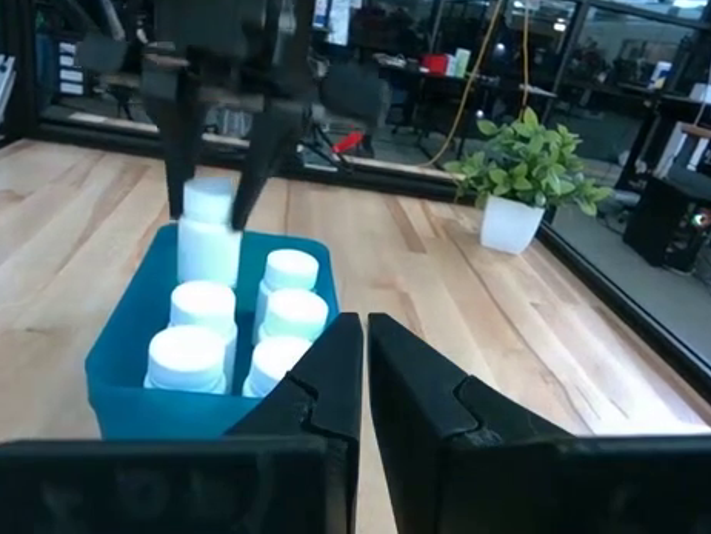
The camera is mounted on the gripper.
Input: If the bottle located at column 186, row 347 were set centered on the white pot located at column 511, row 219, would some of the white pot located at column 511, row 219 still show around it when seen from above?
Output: Yes
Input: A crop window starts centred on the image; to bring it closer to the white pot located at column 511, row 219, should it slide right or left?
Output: Right
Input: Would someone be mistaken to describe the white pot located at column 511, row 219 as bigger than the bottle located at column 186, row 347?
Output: No
